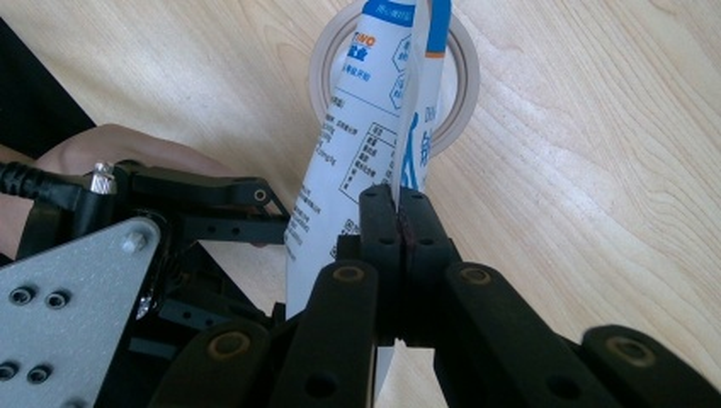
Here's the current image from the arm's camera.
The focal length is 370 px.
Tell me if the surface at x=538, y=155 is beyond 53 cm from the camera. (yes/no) no
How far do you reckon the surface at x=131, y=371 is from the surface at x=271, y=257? 14.5 cm
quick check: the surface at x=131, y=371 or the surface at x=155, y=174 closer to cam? the surface at x=155, y=174
